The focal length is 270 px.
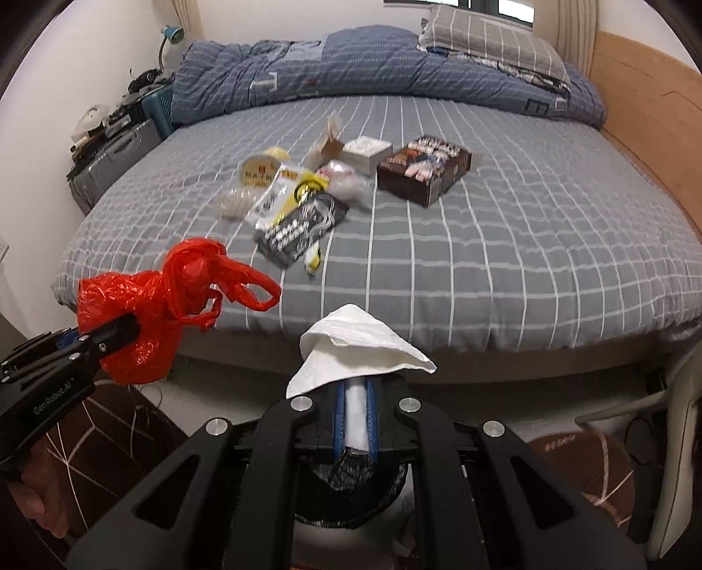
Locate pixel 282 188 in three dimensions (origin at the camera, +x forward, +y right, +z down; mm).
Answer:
(349, -104, -135)

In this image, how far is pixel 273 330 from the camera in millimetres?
317

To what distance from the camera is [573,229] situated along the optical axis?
333 mm

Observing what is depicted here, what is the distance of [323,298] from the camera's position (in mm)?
300

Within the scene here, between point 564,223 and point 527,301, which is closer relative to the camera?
point 527,301

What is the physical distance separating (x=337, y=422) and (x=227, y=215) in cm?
40.2

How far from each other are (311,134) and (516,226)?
0.528 metres

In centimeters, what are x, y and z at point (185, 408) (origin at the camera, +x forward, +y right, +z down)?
(69.6, -57.0, 40.7)

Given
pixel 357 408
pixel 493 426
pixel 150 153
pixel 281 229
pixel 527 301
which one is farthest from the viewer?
pixel 150 153

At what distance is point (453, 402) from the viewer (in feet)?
2.220

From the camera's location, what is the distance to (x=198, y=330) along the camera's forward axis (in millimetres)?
398

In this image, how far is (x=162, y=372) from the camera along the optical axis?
0.150m

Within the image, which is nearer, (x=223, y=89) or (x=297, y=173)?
(x=297, y=173)

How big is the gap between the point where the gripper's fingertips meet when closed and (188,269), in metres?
0.121

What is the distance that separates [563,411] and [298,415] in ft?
3.009

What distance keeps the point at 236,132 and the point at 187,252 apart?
2.605 ft

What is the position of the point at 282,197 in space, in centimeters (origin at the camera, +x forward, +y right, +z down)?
(34.8, -10.2, -12.1)

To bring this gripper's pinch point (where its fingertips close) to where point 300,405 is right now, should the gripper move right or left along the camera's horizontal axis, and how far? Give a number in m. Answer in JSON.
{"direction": "left", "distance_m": 0.018}

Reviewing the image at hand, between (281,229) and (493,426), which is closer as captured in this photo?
(493,426)

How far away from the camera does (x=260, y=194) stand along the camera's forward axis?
0.374m

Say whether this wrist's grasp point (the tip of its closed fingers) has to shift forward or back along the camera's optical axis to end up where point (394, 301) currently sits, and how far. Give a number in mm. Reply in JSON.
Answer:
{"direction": "forward", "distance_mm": 165}

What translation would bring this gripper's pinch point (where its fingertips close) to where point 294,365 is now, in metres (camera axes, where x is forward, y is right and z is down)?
(0.329, -0.113, 0.104)

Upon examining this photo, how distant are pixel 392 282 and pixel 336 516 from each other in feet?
1.374

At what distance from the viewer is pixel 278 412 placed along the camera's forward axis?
0.071 m

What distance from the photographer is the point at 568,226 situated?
0.339 m

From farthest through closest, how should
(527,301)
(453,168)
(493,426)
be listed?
(453,168) > (527,301) > (493,426)

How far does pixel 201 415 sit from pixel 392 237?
79.9 centimetres
